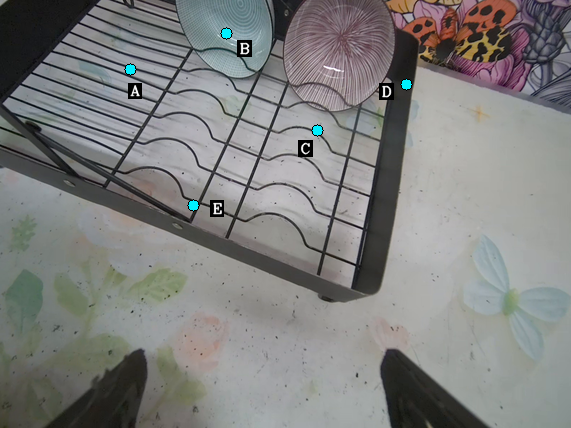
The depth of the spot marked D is 27.4 cm.
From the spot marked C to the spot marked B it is 16.2 cm.
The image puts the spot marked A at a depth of 29.4 cm.
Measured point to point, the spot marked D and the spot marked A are 32.6 cm apart.
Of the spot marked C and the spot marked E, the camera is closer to the spot marked E.
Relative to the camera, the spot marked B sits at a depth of 29.9 cm.
